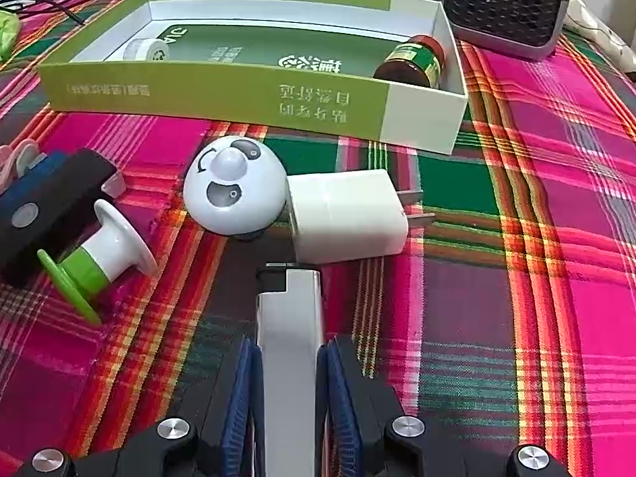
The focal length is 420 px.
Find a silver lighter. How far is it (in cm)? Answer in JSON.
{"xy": [287, 332], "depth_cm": 12.2}
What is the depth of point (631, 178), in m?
0.186
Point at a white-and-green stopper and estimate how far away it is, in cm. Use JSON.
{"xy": [98, 261], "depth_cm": 12.6}
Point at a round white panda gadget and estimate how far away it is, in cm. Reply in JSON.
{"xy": [234, 187], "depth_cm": 15.3}
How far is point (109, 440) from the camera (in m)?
0.110
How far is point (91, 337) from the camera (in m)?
0.132
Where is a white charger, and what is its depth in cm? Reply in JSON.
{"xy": [347, 214], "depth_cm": 14.1}
